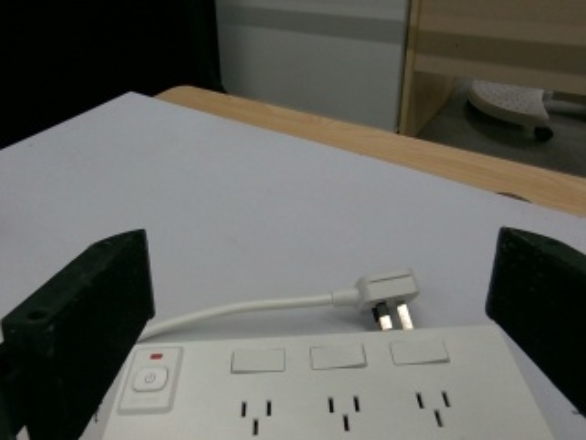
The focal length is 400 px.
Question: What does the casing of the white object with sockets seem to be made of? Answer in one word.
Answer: Plastic

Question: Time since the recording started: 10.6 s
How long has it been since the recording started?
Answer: It has been 10.6 seconds since the recording started.

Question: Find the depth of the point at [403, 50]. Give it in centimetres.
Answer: 135.4 centimetres

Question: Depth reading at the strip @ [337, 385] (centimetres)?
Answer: 20.4 centimetres

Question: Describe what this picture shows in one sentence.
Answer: Two dark gripper fingers reach over a white power strip with switches and sockets, with a white plug and its cable lying just behind it on a pale tabletop.

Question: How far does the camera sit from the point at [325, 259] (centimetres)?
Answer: 31.0 centimetres

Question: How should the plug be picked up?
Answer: Grip it by its white body rather than pulling on the cable or touching the metal prongs.

